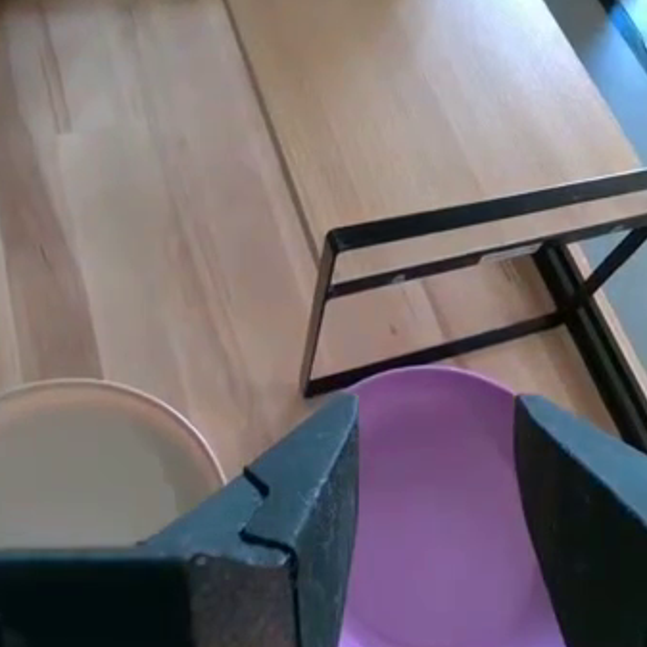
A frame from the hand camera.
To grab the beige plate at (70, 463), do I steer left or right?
left
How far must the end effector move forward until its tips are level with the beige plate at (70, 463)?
about 20.7 cm
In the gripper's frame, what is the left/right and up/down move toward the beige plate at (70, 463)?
19.3 cm to the left and 15.1 cm down
